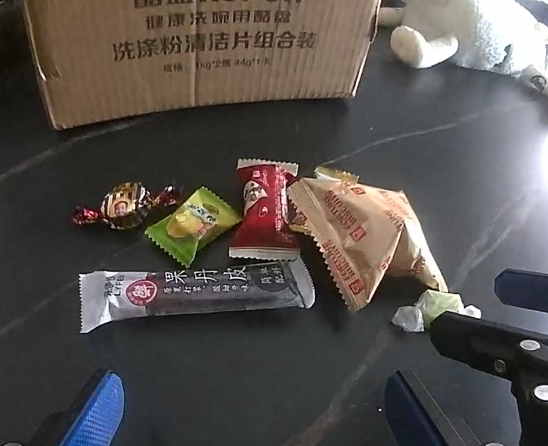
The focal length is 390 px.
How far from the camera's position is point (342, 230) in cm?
18.2

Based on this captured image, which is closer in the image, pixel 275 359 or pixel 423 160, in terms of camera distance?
pixel 275 359

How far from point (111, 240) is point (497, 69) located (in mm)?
497

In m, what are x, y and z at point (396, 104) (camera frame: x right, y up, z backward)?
(0.109, 0.108, -0.325)

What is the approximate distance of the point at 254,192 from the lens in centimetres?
20.4

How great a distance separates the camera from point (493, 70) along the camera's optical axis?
431mm

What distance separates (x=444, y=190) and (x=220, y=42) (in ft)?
0.60

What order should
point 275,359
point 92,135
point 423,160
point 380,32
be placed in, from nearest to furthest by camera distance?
1. point 275,359
2. point 92,135
3. point 423,160
4. point 380,32

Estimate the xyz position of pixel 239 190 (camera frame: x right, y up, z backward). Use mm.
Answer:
(-20, 20, -230)

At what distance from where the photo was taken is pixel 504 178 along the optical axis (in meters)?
0.29

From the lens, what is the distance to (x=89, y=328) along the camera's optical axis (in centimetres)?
15.6

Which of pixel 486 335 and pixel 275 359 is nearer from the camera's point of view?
pixel 486 335

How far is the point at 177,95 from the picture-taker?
256mm

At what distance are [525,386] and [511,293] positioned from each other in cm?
9.7

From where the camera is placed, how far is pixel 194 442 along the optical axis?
138 mm

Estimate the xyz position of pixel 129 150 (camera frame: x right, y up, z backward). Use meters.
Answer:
(-0.094, 0.050, -0.242)

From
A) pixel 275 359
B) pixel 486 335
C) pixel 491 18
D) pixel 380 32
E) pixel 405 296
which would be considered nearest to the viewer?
pixel 486 335

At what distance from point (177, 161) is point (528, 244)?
25.3cm

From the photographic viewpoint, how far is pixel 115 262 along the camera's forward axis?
18.8 cm

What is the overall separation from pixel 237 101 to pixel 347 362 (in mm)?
198

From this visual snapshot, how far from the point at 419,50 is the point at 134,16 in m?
0.29

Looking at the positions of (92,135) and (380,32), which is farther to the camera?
(380,32)

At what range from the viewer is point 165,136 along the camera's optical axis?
25.5cm
